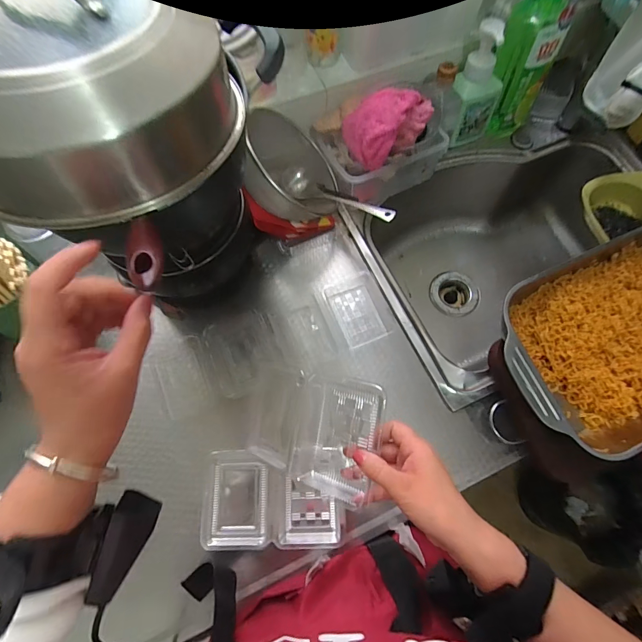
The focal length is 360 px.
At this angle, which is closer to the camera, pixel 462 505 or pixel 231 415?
pixel 462 505

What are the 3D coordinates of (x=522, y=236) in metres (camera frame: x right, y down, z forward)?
(0.485, -0.203, 0.875)

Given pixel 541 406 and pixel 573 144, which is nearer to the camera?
pixel 541 406

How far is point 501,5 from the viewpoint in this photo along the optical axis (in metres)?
0.609

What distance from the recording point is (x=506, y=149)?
27.96 inches

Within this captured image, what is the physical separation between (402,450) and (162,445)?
357mm

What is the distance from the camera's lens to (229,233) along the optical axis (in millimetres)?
476

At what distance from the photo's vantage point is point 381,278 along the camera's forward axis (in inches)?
23.83

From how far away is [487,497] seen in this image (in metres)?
1.201

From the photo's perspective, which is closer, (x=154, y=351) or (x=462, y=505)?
(x=462, y=505)

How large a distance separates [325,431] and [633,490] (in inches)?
43.45

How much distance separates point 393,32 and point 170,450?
695 millimetres

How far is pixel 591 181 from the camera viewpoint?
27.37 inches

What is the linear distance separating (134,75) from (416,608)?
17.91 inches

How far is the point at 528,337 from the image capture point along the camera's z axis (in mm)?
527

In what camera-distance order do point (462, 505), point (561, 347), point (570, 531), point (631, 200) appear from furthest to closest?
point (570, 531) → point (631, 200) → point (561, 347) → point (462, 505)

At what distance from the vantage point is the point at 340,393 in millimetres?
376

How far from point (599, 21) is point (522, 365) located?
0.691m

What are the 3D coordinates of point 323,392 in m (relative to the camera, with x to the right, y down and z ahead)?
(0.003, 0.077, 0.385)

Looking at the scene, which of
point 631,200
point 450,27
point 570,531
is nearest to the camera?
point 450,27

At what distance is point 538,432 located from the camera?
1.533 ft

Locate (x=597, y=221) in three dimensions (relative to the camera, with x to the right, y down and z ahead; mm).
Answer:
(518, -185, 680)

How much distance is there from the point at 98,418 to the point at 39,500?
0.209ft
